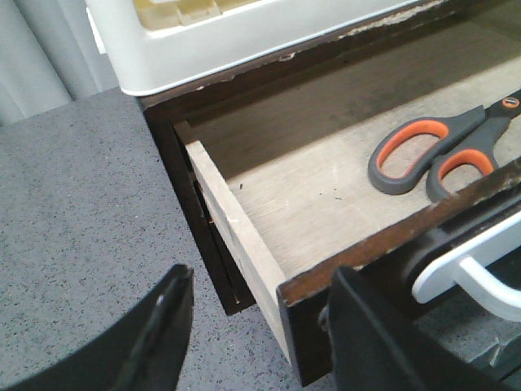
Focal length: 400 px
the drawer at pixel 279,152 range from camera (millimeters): 292
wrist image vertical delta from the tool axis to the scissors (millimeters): 3 up
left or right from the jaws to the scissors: right
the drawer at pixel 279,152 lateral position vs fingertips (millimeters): 16 right
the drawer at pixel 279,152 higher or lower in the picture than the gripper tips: higher
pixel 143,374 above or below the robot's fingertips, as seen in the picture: below
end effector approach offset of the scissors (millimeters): 173
